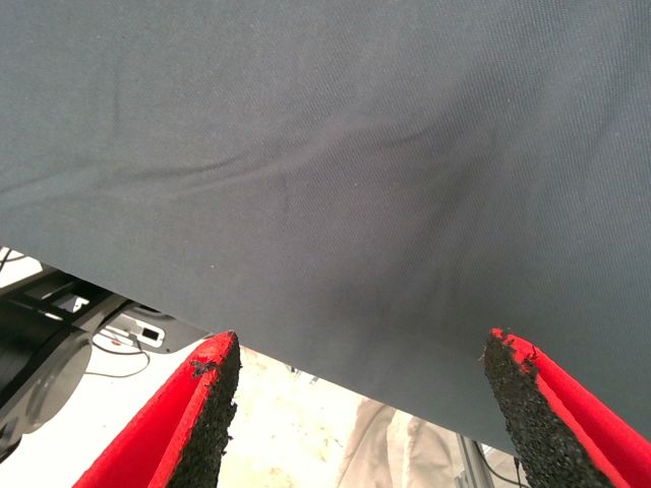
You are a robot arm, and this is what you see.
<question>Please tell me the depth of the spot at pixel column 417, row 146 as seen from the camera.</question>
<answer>6.4 in.</answer>
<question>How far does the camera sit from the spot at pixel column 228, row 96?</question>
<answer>6.2 in.</answer>
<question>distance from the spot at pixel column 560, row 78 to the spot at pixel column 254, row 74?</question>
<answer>4.6 in.</answer>
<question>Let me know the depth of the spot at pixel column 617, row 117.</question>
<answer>6.0 in.</answer>
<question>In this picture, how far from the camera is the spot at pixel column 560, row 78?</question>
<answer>5.8 in.</answer>
